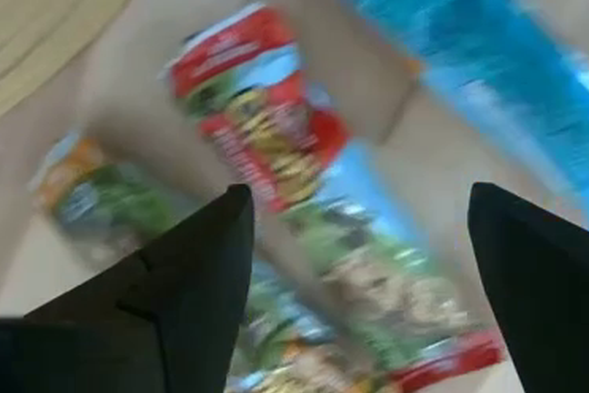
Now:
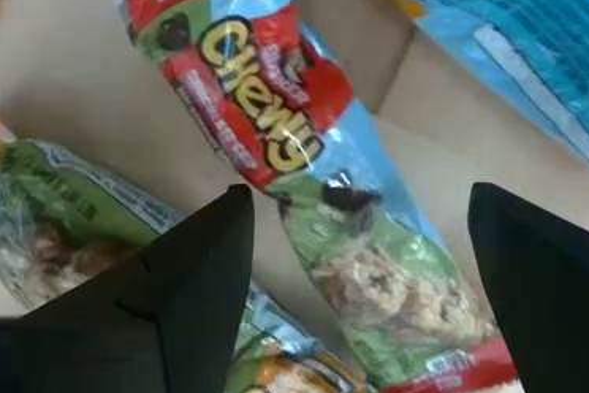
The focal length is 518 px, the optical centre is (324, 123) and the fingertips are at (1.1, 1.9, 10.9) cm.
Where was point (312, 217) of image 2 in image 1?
[320, 236]
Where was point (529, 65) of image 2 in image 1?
[506, 115]
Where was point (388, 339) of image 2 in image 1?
[388, 331]
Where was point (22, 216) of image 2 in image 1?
[109, 220]
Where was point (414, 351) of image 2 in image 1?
[409, 340]
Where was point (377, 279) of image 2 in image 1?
[374, 282]
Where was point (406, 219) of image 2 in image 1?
[398, 233]
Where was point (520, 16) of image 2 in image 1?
[498, 78]
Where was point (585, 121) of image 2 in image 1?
[551, 159]
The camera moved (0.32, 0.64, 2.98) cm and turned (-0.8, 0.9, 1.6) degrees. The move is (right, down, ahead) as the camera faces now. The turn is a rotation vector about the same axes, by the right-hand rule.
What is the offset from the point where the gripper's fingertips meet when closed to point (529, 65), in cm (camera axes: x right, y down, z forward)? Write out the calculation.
Same point in image 1: (506, 115)
Lens distortion: small
Corrected for the turn = (506, 115) rotated by (0.8, -0.9, -1.6) degrees = (497, 103)
Parallax in y = 103 - 65 = 38 px
Pixels from centre = 103 - 123 = -20 px
Depth = (focal length * move down - pixels from centre * move ahead) / parallax = (518 * 0.64 - (-20) * 2.98) / 38 = (331.52 - (-59.6)) / 38 = 391.12 / 38 = 10.3 cm
Right of the camera = (x - centre x) * depth / focal length = (529 - 324) * 10.3 / 518 = 4.1 cm
Down from the camera = (y - centre y) * depth / focal length = (65 - 123) * 10.3 / 518 = -1.2 cm
Offset = (right, down, depth) - fingertips = (4.1, -1.2, 10.3) - (1.1, 1.9, 10.9) = (3.0, -3.1, -0.6) cm
Is that point where the fingertips would close? no
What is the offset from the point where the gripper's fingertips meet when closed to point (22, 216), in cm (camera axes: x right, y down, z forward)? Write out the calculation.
Same point in image 1: (109, 220)
Lens distortion: small
Corrected for the turn = (109, 220) rotated by (0.8, -0.9, -1.6) degrees = (103, 219)
Parallax in x = 103 - 22 = 81 px
Pixels from centre = 103 - 324 = -221 px
Depth = (focal length * move right - pixels from centre * move ahead) / parallax = (518 * 0.32 - (-221) * 2.98) / 81 = (165.76 - (-658.58)) / 81 = 824.34 / 81 = 10.2 cm
Right of the camera = (x - centre x) * depth / focal length = (22 - 324) * 10.2 / 518 = -5.9 cm
Down from the camera = (y - centre y) * depth / focal length = (216 - 123) * 10.2 / 518 = 1.8 cm
Offset = (right, down, depth) - fingertips = (-5.9, 1.8, 10.2) - (1.1, 1.9, 10.9) = (-7.0, -0.1, -0.7) cm
Is that point where the fingertips would close? no
